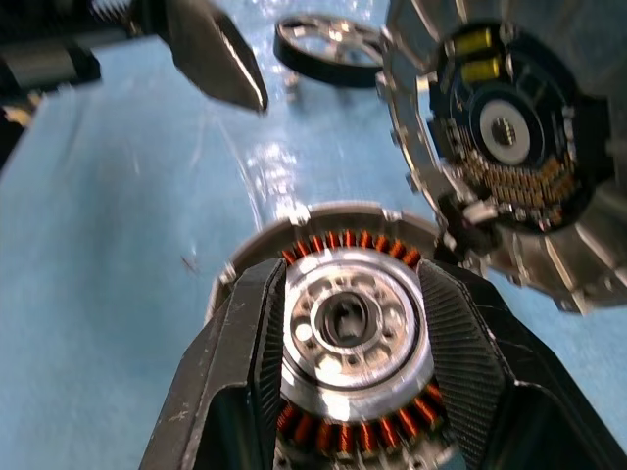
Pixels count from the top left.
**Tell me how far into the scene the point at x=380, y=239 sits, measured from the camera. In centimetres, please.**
14.7

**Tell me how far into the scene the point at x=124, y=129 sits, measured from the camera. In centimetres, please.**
26.0

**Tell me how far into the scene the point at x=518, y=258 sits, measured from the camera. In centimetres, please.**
10.6

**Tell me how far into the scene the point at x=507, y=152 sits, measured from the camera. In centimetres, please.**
9.8

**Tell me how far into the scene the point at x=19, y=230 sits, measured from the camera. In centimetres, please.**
21.3

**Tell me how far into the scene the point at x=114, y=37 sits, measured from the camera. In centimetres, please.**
13.9

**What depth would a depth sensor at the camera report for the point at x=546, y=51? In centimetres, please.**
7.5

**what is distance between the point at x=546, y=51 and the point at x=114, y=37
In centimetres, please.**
13.9

